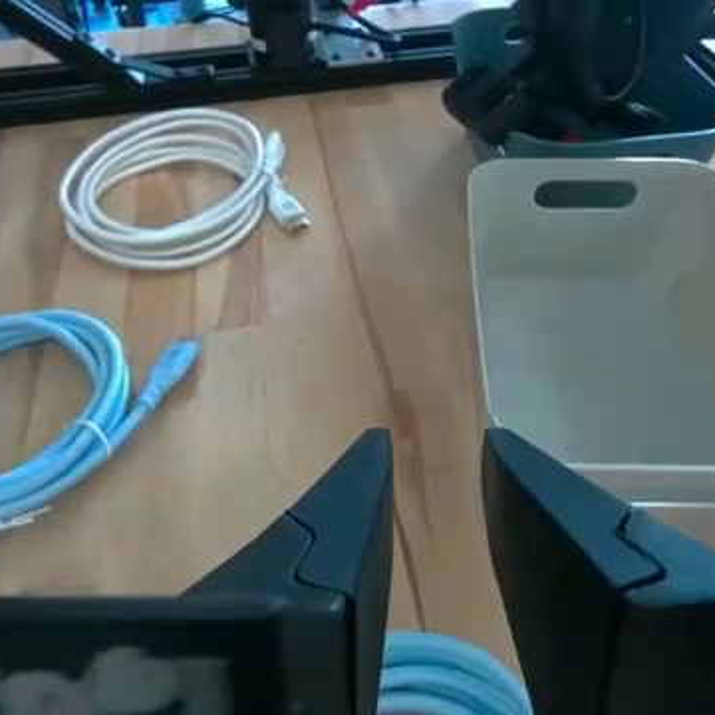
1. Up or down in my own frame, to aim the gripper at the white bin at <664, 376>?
Down
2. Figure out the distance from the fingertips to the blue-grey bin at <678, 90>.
~440 mm
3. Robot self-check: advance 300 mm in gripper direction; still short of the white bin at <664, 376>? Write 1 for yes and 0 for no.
0
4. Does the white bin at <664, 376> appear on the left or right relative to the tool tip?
Right
